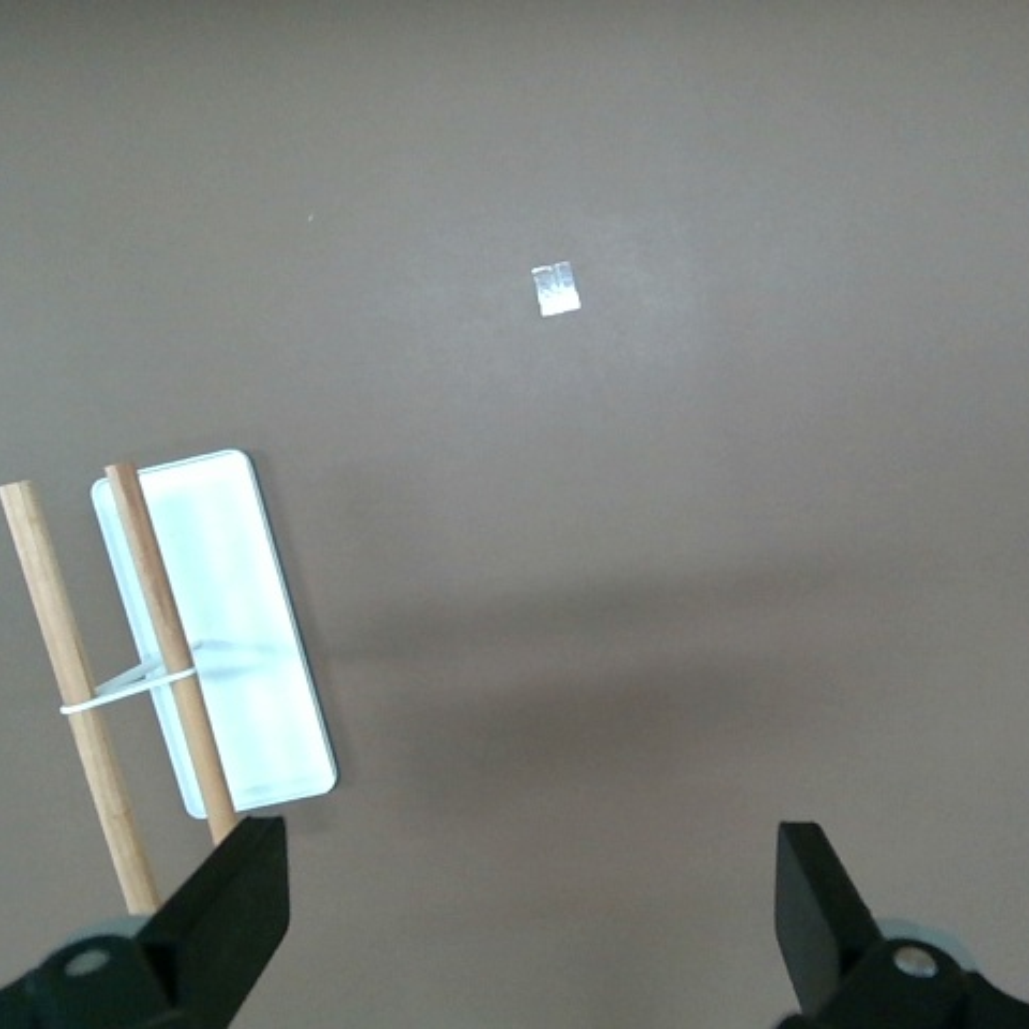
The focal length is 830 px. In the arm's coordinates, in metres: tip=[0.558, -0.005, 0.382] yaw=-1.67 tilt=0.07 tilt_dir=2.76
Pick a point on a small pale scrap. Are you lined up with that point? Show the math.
Small pale scrap: pixel (560, 299)
Where the gripper would land: (583, 529)
Offset right in the picture ≈ -0.012 m
Offset up in the picture ≈ 0.148 m
Picture right, in the arm's axes = (cos(yaw), sin(yaw)) = (cos(-1.67), sin(-1.67)) = (-0.099, -0.995)
Picture up, in the arm's axes = (-sin(yaw), cos(yaw)) = (0.995, -0.099)
Move = offset right · picture right + offset up · picture up = -0.012 · (-0.099, -0.995) + 0.148 · (0.995, -0.099) = (0.148, -0.003) m
Goal = tip + move = (0.558, -0.005) + (0.148, -0.003) = (0.706, -0.008) m
Distance to move = √(0.148² + (-0.003)²) = 0.148 m
Lined up (within 0.02 m)? 0.148 ≥ 0.02, so no
